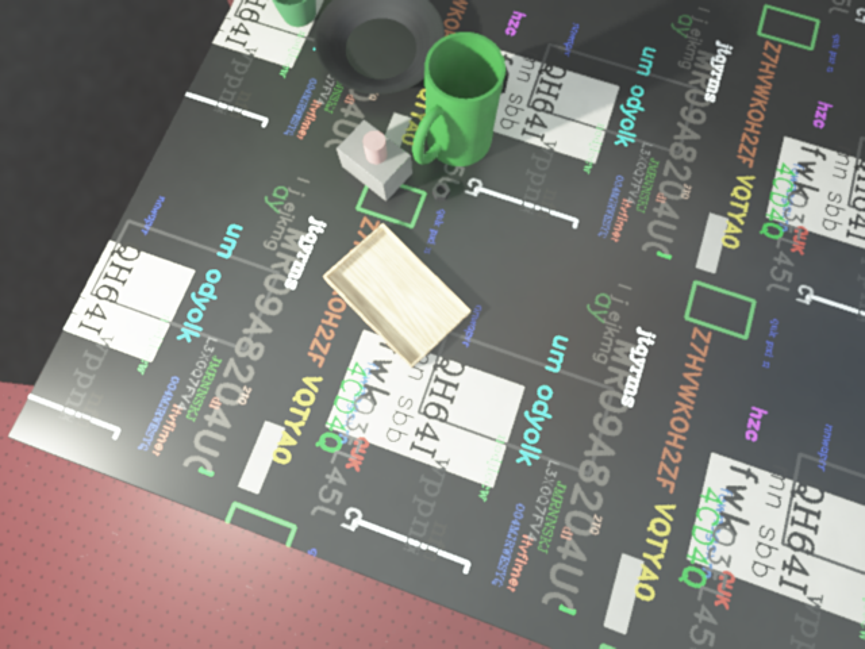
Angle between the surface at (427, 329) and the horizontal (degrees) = 0
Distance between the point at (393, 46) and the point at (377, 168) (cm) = 17.1
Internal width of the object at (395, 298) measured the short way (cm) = 7.7
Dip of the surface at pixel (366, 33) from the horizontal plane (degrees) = 0
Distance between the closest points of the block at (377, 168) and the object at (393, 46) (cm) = 4.0
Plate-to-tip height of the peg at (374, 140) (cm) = 2.4
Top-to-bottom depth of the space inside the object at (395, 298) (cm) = 0.9
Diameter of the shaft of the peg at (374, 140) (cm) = 2.1
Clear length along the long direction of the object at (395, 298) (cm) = 12.4
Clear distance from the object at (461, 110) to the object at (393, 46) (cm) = 3.2
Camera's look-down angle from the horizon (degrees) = 78
